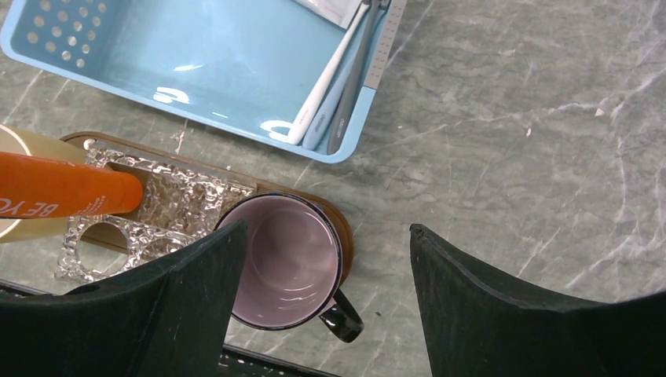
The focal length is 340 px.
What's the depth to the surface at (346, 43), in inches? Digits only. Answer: 13.4
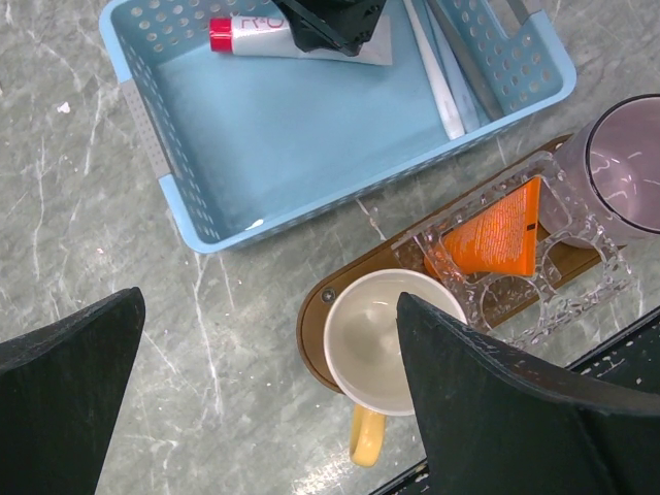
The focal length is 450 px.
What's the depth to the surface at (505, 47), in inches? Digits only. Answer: 14.3
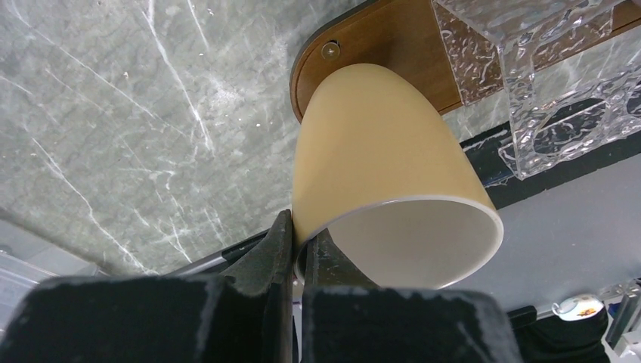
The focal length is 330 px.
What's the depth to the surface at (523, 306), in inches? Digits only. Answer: 24.0
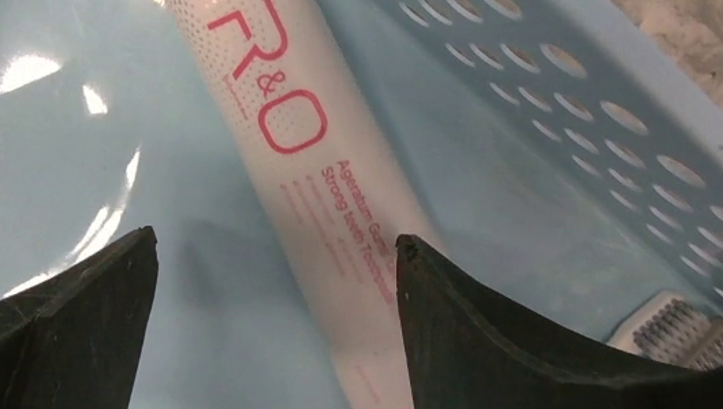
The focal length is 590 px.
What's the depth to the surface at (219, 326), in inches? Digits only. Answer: 7.0
